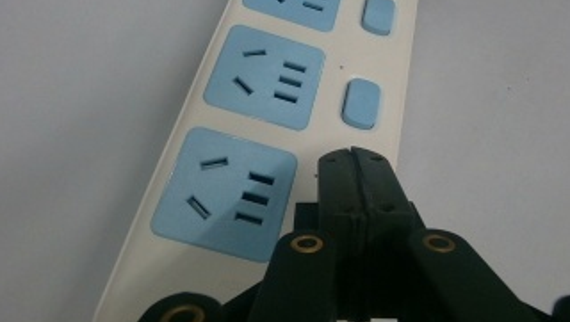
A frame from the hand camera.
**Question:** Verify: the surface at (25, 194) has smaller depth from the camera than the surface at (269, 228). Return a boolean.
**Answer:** false

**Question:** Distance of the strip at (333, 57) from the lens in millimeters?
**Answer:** 136 millimetres

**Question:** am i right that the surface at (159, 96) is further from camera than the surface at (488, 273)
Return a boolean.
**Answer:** true

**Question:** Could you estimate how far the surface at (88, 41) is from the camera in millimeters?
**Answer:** 160 millimetres

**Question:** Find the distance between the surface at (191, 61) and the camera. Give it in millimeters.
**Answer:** 163 millimetres

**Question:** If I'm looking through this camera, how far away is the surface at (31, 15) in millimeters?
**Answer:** 161 millimetres

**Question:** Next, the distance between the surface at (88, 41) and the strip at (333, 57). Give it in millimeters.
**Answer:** 100 millimetres

